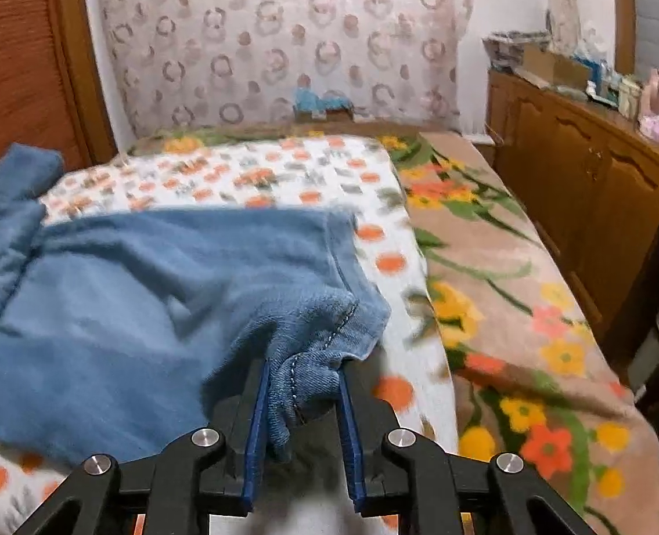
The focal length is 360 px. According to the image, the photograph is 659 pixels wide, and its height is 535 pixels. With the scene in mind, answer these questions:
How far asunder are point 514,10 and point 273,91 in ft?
4.858

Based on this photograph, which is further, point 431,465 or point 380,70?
point 380,70

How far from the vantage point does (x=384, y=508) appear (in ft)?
0.219

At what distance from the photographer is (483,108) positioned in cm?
185.4

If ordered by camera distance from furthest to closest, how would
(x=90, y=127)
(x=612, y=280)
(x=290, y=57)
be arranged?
(x=290, y=57) → (x=90, y=127) → (x=612, y=280)

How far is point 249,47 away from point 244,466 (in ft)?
6.905

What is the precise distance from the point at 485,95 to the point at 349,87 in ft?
2.605

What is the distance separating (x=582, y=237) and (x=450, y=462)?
129.8cm

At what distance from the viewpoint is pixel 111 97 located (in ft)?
5.847

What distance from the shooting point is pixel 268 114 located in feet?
6.358

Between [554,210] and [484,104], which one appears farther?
[484,104]

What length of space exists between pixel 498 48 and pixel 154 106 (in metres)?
2.031

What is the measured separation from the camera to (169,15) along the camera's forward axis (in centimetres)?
156.8

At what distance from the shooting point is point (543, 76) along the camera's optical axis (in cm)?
123.0

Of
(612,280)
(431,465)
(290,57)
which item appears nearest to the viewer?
(431,465)

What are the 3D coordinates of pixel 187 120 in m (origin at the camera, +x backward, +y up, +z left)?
(-1.960, 0.900, 0.842)

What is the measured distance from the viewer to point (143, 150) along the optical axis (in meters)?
1.334

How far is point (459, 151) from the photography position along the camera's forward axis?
3.983 ft

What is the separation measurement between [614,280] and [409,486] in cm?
116.6

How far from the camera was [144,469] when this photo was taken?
65mm

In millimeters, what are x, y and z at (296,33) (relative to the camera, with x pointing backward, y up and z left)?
(-1669, 1259, 151)

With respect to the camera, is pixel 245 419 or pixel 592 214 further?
pixel 592 214

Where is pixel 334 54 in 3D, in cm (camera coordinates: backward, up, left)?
(-172.7, 114.8, -4.7)
